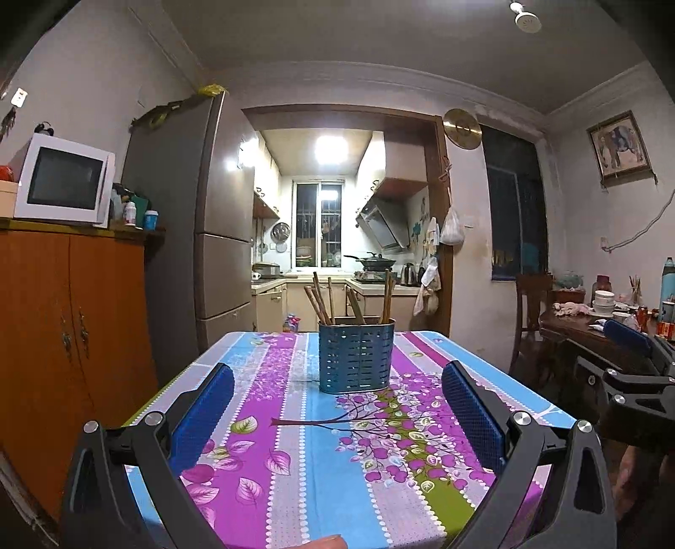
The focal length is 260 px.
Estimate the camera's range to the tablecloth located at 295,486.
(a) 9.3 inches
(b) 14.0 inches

a

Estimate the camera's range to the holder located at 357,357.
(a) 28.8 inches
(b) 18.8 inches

b

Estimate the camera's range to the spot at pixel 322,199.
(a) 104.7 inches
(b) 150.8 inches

b

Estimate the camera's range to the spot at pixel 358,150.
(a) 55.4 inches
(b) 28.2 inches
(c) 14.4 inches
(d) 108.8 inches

d

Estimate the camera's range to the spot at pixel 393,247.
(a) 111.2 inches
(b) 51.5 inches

a

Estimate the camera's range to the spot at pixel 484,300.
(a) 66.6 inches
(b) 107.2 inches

a

